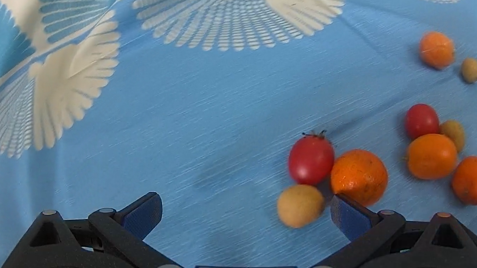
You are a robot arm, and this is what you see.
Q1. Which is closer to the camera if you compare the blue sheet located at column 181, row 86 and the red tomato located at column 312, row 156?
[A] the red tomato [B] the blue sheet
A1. [A] the red tomato

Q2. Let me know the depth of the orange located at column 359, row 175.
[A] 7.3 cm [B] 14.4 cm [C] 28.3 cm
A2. [B] 14.4 cm

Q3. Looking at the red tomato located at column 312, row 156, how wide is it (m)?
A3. 0.030 m.

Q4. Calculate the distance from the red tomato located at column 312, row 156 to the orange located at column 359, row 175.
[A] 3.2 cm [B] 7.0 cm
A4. [A] 3.2 cm

